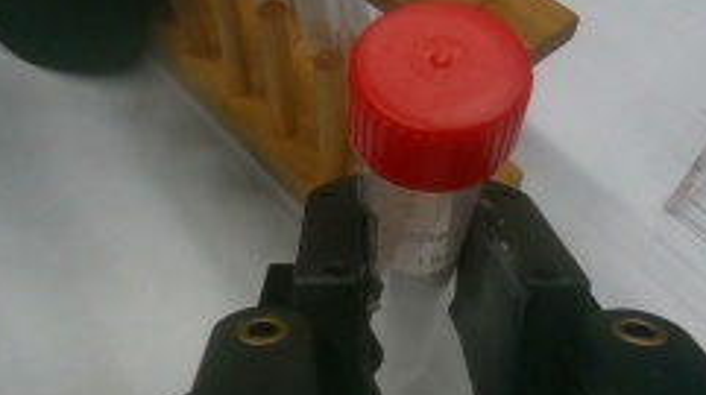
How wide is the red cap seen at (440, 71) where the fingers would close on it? 17 mm.
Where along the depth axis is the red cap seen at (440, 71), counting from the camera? 59 mm.
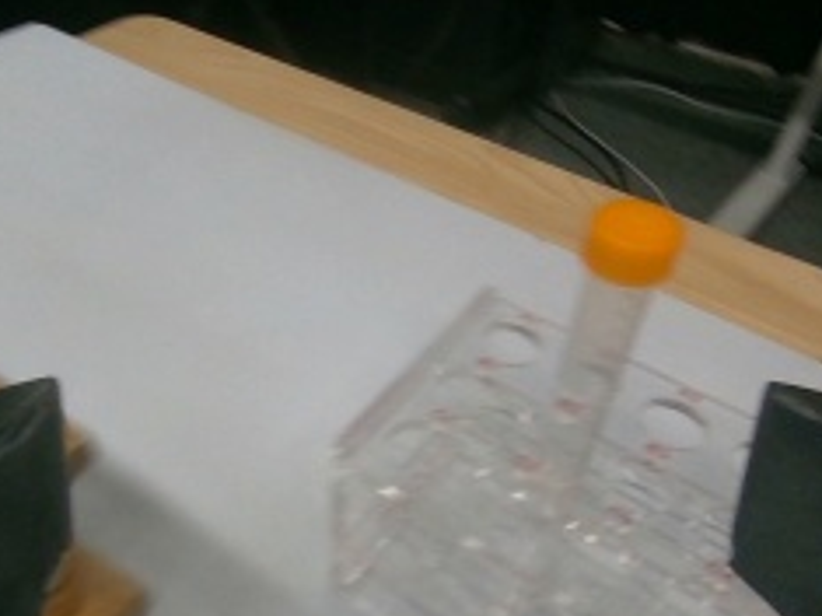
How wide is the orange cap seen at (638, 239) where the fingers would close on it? 19 mm.
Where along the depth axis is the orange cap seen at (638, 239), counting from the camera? 168 mm.
